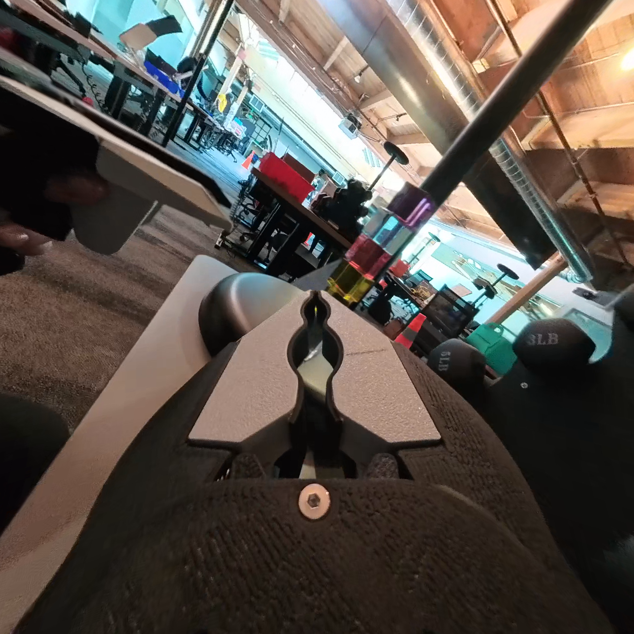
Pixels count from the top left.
Of the two, the yellow cube at pixel (350, 286) and the spot at pixel (145, 256), the farther is the spot at pixel (145, 256).
The camera depth at the spot at pixel (145, 161) is 0.4 ft.
The spot at pixel (69, 69) appears at a camera distance of 9.6 ft.
